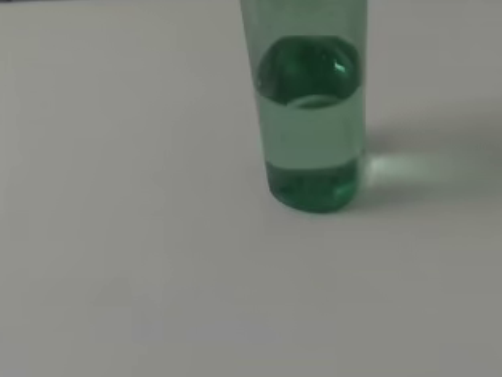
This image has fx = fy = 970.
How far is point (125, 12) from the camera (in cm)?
74.8
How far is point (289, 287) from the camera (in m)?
0.548
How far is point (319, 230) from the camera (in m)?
0.579
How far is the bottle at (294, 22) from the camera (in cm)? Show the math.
Physical size ≈ 6.3 cm
Edge pixels: (244, 22), (366, 22)
Size in the image = 366 − 244 = 122 px
Depth = focal length × physical size ÷ size in the image = 970 × 6.3 ÷ 122 = 50.1 cm
